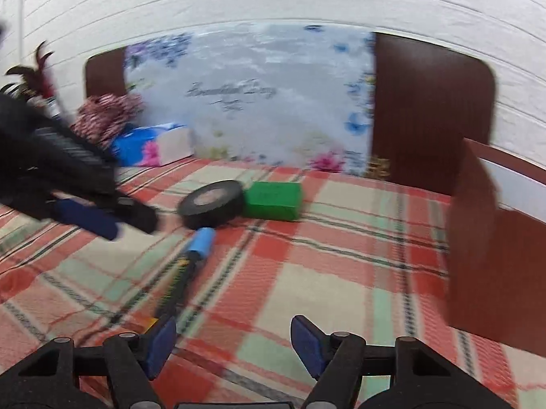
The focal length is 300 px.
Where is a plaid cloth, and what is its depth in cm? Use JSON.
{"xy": [360, 265], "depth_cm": 24.9}
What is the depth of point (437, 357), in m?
0.071
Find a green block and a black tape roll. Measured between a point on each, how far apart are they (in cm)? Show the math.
Green block: at (277, 201), depth ≈ 31.4 cm
Black tape roll: at (209, 207), depth ≈ 28.9 cm
Difference across the image ≈ 6.9 cm
Depth difference = 31.4 - 28.9 = 2.5 cm
Distance = sqrt(difference across the image^2 + depth difference^2) = sqrt(6.9^2 + 2.5^2) = 7.3 cm
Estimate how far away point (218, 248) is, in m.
0.274
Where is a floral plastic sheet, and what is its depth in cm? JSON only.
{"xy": [266, 94], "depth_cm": 44.1}
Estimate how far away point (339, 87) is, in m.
0.388
